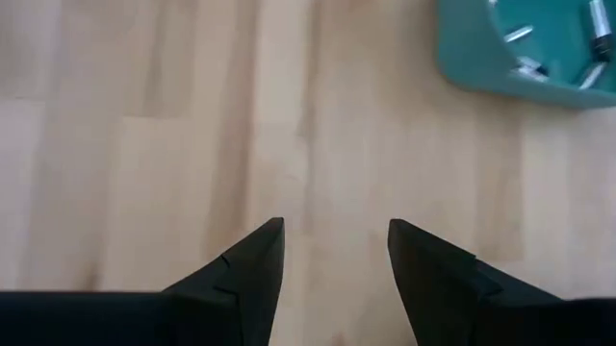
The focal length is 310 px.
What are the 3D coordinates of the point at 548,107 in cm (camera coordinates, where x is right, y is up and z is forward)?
(21.7, 6.2, 28.2)

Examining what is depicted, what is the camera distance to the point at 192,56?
9.00 inches

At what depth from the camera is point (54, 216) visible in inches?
7.98

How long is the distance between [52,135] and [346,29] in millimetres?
227

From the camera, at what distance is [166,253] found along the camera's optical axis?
213mm

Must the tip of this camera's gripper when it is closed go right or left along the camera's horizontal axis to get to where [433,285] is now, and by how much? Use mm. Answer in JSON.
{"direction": "right", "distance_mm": 20}

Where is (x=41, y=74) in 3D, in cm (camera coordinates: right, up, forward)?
(-18.2, 6.8, 21.0)

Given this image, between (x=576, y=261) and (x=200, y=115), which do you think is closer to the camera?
(x=200, y=115)

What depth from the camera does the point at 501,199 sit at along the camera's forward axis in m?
0.263

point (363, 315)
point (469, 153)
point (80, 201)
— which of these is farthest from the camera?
point (469, 153)

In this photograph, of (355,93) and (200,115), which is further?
(355,93)

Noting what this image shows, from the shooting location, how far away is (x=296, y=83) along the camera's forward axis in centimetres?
24.1

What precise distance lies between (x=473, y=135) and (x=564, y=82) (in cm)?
11.2

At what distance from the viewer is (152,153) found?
21.7 cm

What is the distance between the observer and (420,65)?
262 millimetres

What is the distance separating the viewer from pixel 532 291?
2.42 inches

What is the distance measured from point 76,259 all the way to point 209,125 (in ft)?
0.405

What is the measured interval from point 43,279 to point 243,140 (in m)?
0.156

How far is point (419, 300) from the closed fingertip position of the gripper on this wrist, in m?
0.035

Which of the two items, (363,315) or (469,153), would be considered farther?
(469,153)

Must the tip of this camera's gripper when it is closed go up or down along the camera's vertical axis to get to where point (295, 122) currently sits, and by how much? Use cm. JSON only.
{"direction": "up", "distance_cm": 5.9}

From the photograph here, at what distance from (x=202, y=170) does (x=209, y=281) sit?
6.75 inches

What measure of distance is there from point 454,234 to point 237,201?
174mm

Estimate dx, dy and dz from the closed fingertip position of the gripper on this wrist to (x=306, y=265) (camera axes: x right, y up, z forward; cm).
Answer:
(-1.3, -4.8, 12.0)

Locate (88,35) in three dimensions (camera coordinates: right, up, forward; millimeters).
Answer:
(-156, 99, 217)

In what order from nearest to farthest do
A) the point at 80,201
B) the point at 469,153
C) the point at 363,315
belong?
1. the point at 80,201
2. the point at 363,315
3. the point at 469,153

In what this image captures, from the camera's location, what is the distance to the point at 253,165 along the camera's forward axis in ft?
0.752
